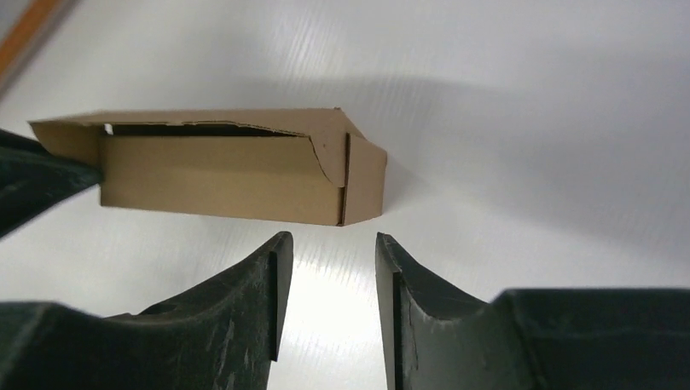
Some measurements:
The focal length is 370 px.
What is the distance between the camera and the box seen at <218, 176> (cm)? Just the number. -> 22.1
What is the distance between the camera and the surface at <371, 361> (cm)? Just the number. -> 29.0
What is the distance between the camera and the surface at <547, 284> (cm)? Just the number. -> 25.2
